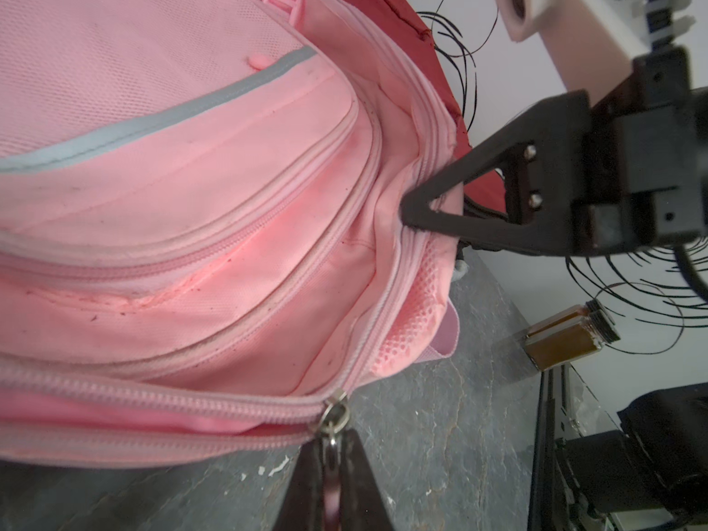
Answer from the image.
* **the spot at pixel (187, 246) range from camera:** 0.102 metres
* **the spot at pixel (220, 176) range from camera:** 0.121 metres
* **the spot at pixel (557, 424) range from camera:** 0.381 metres
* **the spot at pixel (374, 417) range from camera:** 0.212 metres
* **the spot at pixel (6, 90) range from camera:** 0.091 metres
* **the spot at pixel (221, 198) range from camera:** 0.117 metres
